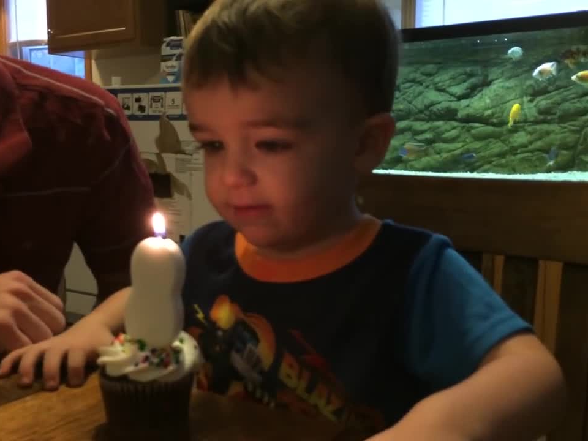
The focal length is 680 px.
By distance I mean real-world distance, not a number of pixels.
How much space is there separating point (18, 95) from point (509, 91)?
107 inches

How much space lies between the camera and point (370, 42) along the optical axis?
70 cm

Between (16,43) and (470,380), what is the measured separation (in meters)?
6.56

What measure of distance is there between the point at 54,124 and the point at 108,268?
0.26 m

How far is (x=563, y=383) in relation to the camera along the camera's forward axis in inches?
23.4

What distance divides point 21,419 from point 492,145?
120 inches

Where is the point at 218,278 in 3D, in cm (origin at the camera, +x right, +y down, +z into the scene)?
(-9, 7, 82)

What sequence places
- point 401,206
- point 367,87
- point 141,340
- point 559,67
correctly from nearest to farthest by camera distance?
1. point 141,340
2. point 367,87
3. point 401,206
4. point 559,67

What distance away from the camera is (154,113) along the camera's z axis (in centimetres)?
303

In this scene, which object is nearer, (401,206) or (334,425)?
(334,425)

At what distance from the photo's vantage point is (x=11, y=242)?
3.45 ft

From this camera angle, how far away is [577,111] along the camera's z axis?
3.21 m

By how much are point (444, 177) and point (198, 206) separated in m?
2.08

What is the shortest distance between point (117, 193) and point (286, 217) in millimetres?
540

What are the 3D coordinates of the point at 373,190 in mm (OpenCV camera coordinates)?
(121, -45, 1034)

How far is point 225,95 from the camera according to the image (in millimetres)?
647

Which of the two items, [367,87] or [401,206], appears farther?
[401,206]

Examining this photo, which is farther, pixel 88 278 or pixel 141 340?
pixel 88 278

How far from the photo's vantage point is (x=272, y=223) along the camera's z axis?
0.69 m

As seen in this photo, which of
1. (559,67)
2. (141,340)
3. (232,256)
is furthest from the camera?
(559,67)

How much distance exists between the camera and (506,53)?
3213 mm

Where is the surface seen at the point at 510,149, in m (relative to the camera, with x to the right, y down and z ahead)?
(1.04, -0.34, 3.33)

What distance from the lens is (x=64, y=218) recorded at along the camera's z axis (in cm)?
111
